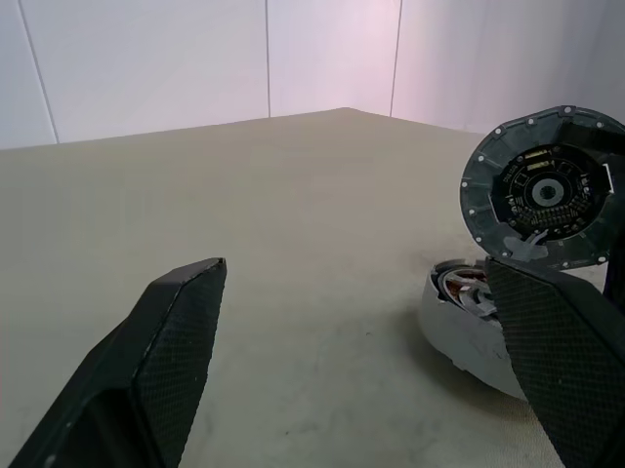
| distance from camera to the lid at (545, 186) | 6 inches |
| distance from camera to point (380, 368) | 8 inches |
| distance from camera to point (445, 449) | 6 inches |
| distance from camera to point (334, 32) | 33 inches |
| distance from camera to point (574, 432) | 3 inches |
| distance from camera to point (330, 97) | 34 inches |
